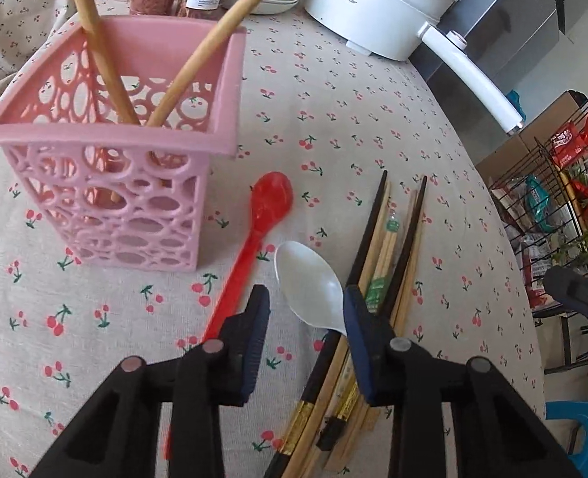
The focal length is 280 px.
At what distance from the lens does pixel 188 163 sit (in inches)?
2.46

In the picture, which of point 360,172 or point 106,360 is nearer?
point 106,360

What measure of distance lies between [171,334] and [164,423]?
0.155 feet

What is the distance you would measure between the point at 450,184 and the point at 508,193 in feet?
1.029

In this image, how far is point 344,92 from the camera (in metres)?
0.274

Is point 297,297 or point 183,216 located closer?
point 183,216

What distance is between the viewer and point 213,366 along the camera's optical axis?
72 mm

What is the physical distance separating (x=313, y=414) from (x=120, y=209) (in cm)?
13.0

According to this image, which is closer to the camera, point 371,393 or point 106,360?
point 371,393

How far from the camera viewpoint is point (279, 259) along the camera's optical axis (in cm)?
15.0

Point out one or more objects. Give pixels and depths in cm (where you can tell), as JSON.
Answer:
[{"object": "pink openwork holder", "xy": [111, 153]}, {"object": "red spoon", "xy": [254, 238], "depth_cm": 16.0}, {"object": "white spoon", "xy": [311, 288], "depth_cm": 15.2}]

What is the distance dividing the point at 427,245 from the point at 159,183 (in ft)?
0.699

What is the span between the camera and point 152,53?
8.4 cm

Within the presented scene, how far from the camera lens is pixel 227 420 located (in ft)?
0.369

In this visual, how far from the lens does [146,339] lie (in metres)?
0.116

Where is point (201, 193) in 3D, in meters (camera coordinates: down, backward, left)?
(-0.013, -0.076, 0.027)

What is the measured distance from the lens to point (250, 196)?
173 millimetres

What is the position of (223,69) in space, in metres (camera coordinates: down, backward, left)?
(-0.052, -0.072, 0.022)
